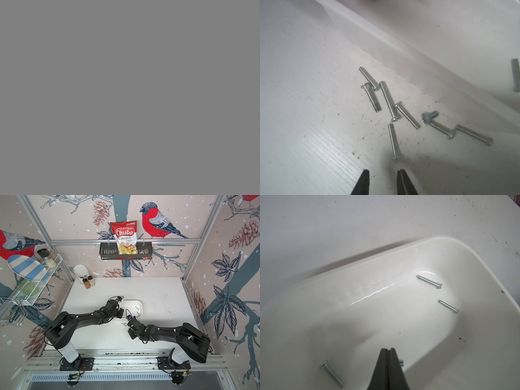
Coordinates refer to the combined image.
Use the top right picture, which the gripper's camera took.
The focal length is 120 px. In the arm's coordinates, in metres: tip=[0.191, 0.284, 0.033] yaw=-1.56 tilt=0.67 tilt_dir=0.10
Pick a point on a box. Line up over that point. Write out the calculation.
Box: at (452, 37)
Where the gripper would land: (384, 166)
Offset right in the image ≈ 0.077 m
Offset up in the image ≈ 0.131 m
Image right, in the arm's axes = (cos(yaw), sin(yaw)) = (cos(-1.56), sin(-1.56)) = (0.011, -1.000)
Image up, in the arm's axes = (-sin(yaw), cos(yaw)) = (1.000, 0.011)
Move = offset right × image right + offset up × image up = 0.077 × (0.011, -1.000) + 0.131 × (1.000, 0.011) = (0.132, -0.076) m
Goal = tip + move = (0.191, 0.284) + (0.132, -0.076) = (0.323, 0.208) m
Distance to move = √(0.132² + (-0.076)²) = 0.152 m
Already lined up (within 0.02 m)? 0.152 ≥ 0.02, so no
